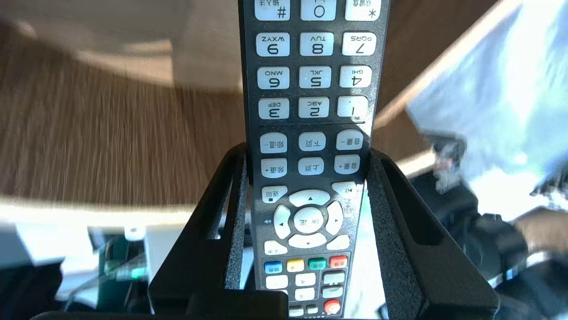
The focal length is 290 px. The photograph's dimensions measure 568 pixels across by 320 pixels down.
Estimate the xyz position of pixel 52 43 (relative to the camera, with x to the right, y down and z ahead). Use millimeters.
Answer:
(-136, -70, 167)

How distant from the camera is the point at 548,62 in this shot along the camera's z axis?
40.4 centimetres

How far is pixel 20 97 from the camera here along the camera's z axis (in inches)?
5.57

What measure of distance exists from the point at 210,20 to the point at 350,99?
4.74 inches

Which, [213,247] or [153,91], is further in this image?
[153,91]

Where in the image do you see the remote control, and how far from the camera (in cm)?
(311, 115), 11.7 cm

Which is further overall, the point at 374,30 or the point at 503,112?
the point at 503,112

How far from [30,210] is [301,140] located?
4.75 inches

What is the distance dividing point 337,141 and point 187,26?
13.0 centimetres

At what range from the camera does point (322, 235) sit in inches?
5.36

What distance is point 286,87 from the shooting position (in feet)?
0.367

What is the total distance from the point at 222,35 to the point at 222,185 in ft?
0.430

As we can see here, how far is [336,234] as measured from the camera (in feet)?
0.449

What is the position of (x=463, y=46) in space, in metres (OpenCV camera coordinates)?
(0.111, -0.073, 0.179)

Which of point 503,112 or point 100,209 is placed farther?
point 503,112

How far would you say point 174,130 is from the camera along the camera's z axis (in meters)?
0.195

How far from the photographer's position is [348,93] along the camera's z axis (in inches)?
4.52

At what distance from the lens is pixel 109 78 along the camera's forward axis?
0.188 m
